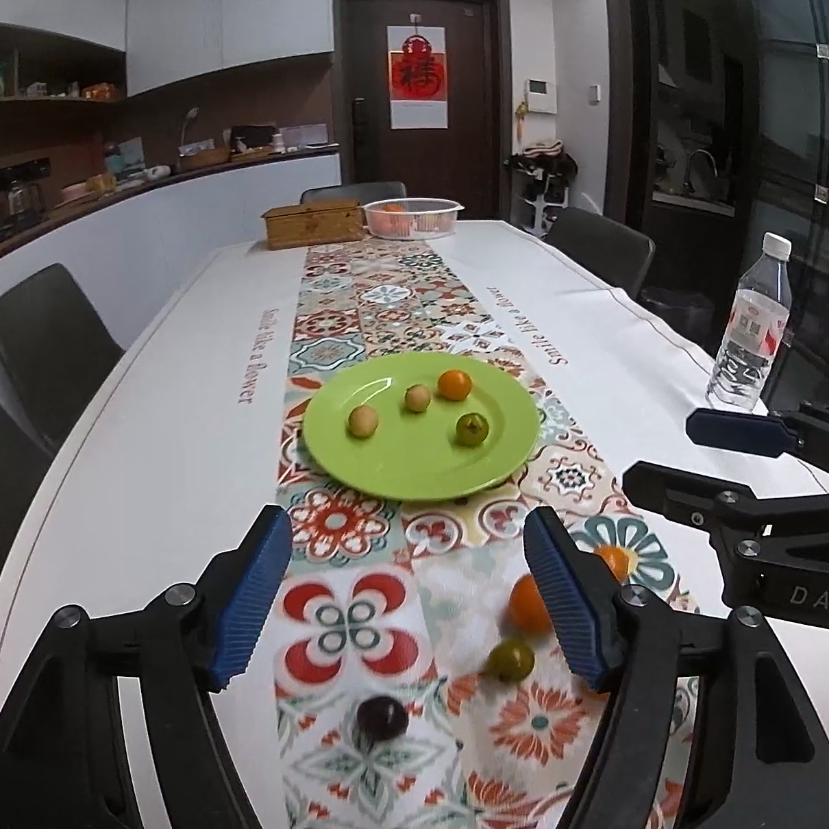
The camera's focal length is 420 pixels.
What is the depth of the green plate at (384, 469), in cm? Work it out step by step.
Real size ≈ 21.3 cm
Edges: (302, 421), (540, 433)
Size in pixels = √((540 - 302)² + (433 - 421)²) = 238 px
Distance = focal length × real size / size in pixels = 420 × 21.3 / 238 = 37.6 cm
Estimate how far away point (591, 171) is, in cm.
173.6
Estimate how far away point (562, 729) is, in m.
0.173
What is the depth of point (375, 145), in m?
2.051
